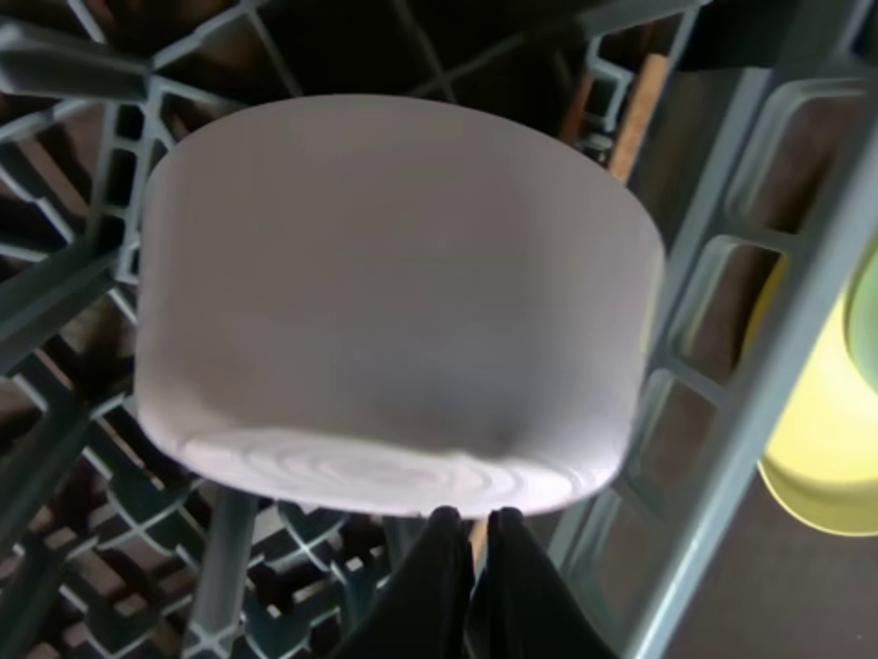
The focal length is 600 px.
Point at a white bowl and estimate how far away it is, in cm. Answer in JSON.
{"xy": [392, 291], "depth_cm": 9.5}
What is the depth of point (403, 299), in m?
0.095
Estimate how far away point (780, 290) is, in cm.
13.6
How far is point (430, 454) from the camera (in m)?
0.099
